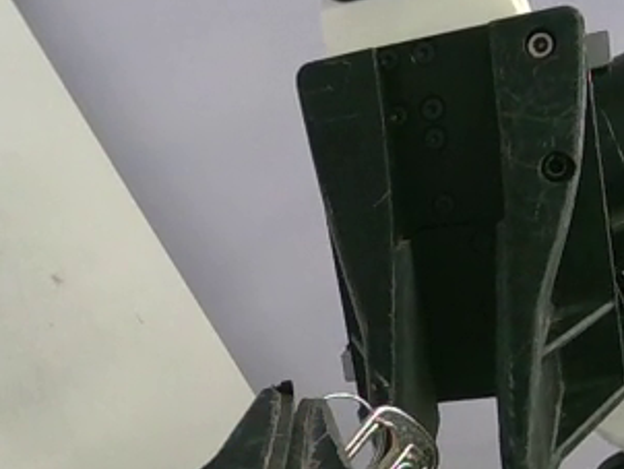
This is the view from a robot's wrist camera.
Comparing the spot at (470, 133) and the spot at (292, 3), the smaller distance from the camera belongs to the spot at (470, 133).
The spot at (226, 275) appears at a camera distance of 94.2cm.
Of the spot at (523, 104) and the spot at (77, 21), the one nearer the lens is the spot at (523, 104).
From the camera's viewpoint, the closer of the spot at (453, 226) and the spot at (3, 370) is the spot at (453, 226).
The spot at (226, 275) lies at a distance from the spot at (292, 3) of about 30.6cm.
